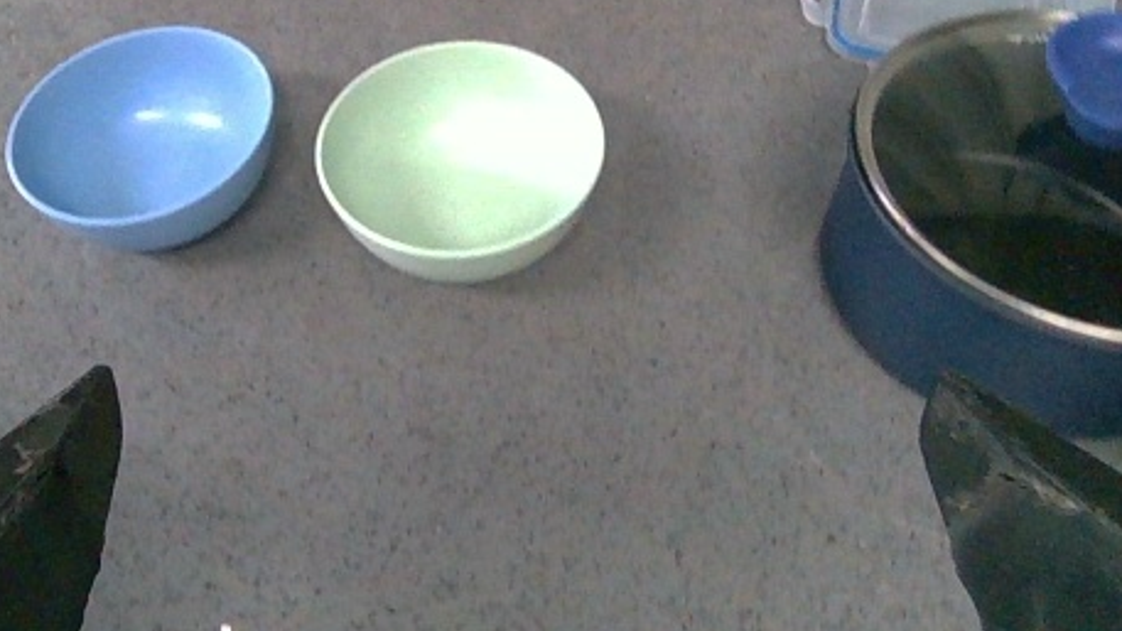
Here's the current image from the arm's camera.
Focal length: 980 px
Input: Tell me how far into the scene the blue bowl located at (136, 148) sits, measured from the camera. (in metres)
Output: 0.525 m
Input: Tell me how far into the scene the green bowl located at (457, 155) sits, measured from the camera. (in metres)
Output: 0.507 m
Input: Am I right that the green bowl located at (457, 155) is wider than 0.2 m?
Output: nope
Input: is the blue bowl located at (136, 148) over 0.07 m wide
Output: yep
